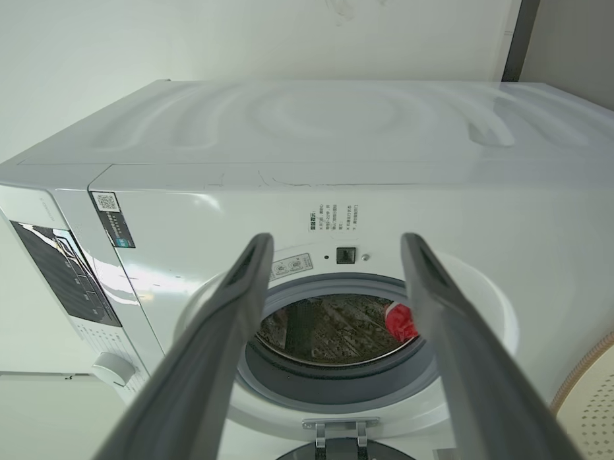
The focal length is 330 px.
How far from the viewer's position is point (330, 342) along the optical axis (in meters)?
0.795

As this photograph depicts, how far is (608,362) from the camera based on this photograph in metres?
0.396

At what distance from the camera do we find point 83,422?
1263mm

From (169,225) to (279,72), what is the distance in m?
0.622

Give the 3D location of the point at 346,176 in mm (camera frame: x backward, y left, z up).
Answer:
(-313, -38, 53)

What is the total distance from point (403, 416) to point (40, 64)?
1144 mm

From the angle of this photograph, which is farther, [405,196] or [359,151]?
[359,151]

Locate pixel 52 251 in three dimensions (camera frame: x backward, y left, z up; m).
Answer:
(-0.368, 0.277, -0.023)

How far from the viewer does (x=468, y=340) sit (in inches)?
2.72

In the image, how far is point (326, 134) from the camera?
412 mm

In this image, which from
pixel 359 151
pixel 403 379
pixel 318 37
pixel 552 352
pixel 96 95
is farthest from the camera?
pixel 96 95

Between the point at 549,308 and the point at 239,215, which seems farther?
the point at 549,308

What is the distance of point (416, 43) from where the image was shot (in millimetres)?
753

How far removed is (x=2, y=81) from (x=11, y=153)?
0.203m

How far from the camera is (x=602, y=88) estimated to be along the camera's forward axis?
20.70 inches

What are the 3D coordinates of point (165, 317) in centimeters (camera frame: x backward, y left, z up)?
(-41.2, 17.3, -10.8)

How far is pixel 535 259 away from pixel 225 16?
0.793 m

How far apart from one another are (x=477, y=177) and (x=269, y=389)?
0.461 meters

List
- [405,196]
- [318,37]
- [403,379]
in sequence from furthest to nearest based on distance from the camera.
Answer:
[318,37] > [403,379] > [405,196]

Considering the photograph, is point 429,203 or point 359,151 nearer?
point 429,203

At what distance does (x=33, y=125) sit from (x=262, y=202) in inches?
37.07

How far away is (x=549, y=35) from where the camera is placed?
0.658 meters

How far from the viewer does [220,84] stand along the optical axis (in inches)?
26.36
